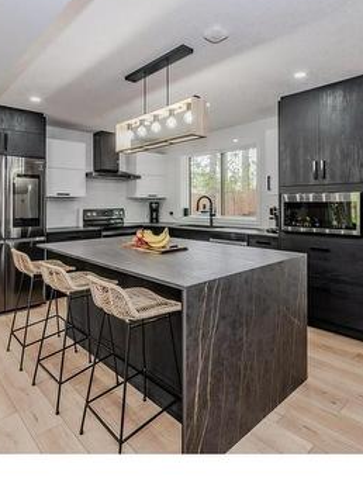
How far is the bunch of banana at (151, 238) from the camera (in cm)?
267.4
